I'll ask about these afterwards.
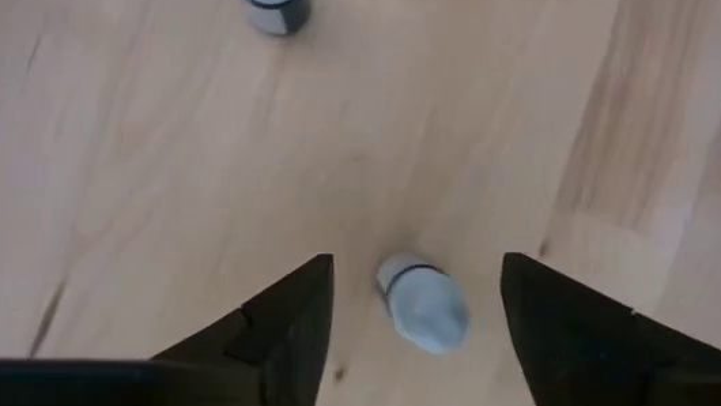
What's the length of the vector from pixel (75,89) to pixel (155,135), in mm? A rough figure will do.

25

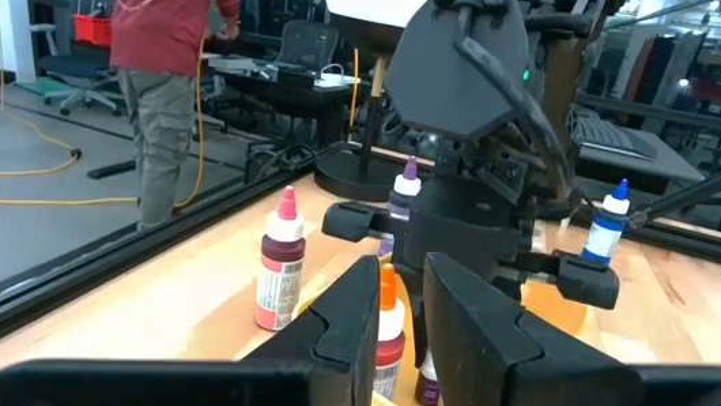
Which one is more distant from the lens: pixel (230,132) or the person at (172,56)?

pixel (230,132)

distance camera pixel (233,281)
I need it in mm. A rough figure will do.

421

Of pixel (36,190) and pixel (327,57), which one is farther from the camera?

pixel (327,57)

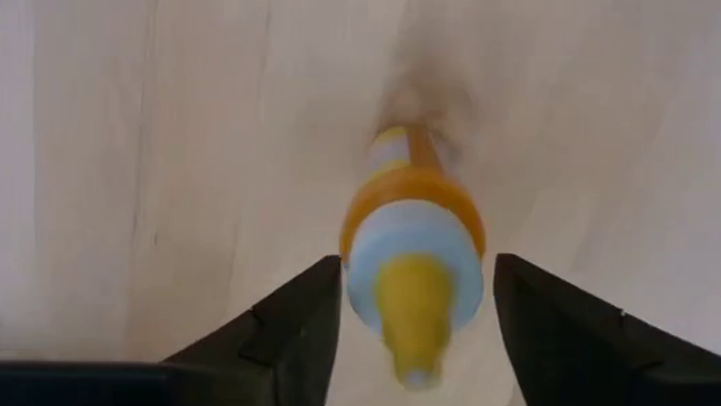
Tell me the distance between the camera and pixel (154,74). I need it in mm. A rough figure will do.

171

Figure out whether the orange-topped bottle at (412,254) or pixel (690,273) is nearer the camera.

orange-topped bottle at (412,254)

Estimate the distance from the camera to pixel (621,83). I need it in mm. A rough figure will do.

160

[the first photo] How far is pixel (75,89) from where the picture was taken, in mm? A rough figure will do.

124

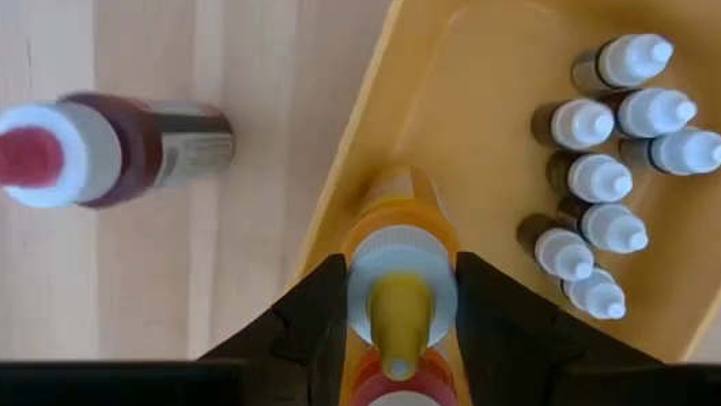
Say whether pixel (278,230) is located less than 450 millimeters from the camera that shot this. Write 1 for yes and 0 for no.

1

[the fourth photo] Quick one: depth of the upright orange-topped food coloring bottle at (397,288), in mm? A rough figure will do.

93

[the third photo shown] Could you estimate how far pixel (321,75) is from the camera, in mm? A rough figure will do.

167

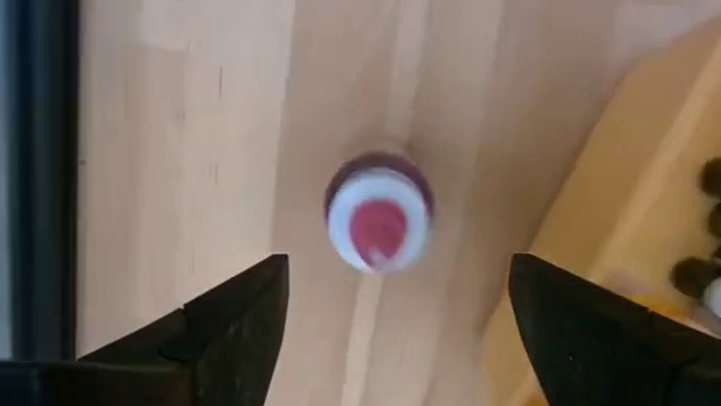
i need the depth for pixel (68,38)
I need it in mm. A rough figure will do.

206

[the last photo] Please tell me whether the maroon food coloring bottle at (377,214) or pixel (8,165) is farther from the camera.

pixel (8,165)

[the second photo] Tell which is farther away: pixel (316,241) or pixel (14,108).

pixel (14,108)

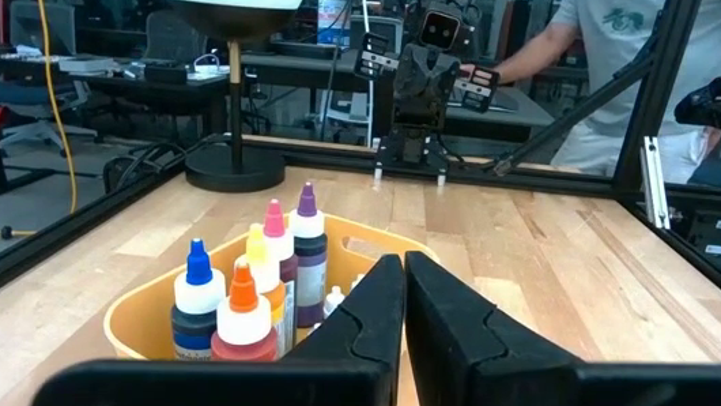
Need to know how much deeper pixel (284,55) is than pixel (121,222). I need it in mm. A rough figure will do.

701

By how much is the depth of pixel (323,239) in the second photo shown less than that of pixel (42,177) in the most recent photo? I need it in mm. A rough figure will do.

2399

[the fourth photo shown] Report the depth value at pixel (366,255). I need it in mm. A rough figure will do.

96

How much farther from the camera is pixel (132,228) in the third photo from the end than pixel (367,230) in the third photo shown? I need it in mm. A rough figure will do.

122

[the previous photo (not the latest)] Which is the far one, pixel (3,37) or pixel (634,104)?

pixel (3,37)

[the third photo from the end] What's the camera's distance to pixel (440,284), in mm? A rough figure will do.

96

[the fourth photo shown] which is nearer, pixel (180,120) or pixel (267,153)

pixel (180,120)

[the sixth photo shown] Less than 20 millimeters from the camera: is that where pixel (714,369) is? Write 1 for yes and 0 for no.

0

